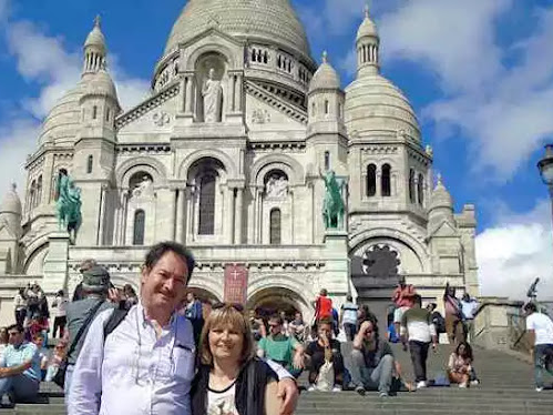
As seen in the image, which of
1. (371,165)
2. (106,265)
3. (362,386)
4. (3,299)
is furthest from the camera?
(371,165)

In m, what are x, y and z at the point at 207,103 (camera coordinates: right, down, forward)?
(-3.12, -4.71, 38.19)

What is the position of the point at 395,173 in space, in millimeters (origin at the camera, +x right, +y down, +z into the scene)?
(6549, -1869, 46810)

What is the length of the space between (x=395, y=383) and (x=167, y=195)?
23.6 metres

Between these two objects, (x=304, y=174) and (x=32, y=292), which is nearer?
(x=32, y=292)

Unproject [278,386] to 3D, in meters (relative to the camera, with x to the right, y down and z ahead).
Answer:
(0.01, 0.92, 4.34)

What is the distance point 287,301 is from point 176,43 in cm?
2672

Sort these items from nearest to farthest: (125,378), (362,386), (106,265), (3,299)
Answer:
(125,378), (362,386), (106,265), (3,299)

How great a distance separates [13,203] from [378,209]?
70.4 ft

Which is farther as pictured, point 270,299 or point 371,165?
point 371,165

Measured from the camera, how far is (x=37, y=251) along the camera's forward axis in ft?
155

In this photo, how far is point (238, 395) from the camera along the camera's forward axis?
4.34 metres

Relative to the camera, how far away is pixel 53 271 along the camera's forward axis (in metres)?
31.6

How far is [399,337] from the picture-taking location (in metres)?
22.1

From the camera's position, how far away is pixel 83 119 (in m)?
37.6

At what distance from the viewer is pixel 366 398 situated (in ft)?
42.9

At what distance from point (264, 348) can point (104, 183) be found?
2401 cm

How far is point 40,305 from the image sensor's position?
72.5 ft

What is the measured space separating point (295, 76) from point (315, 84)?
14.2 meters

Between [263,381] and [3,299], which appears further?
[3,299]

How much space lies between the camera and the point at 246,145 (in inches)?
1446

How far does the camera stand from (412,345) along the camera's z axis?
47.5ft

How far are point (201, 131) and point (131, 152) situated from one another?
3.30 m
